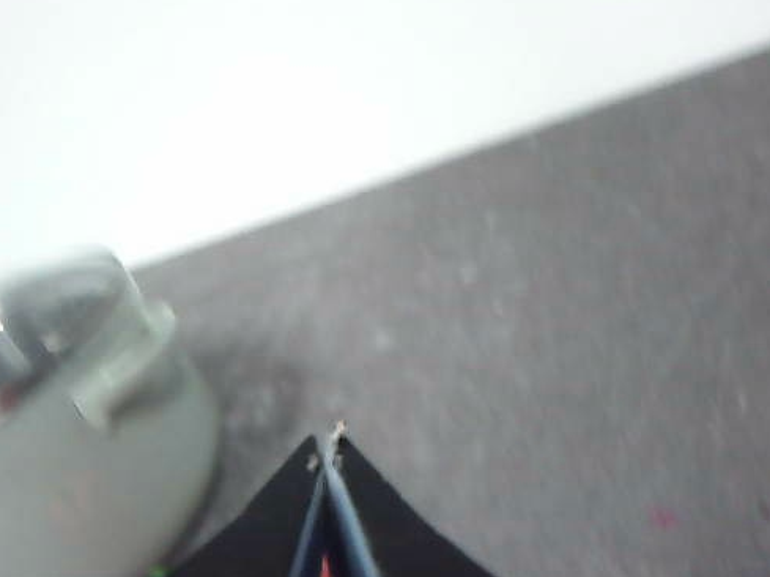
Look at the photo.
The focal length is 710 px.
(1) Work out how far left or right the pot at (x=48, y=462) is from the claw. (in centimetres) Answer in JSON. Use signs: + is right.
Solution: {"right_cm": -12.9}
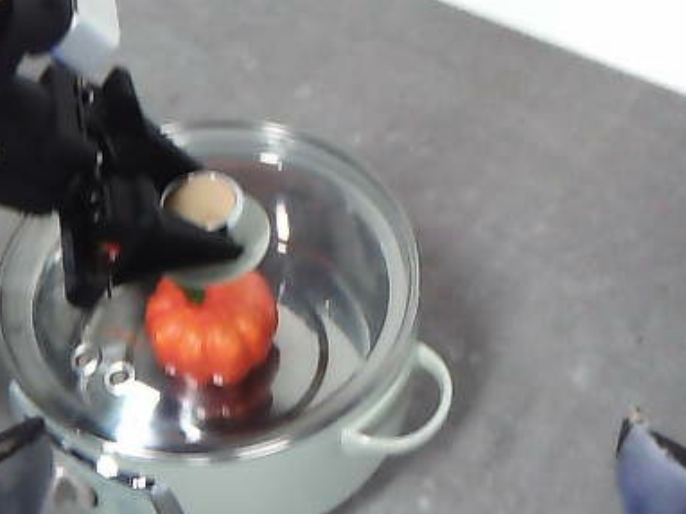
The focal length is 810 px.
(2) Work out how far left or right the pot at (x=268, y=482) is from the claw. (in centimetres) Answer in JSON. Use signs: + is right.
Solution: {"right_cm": -3.6}
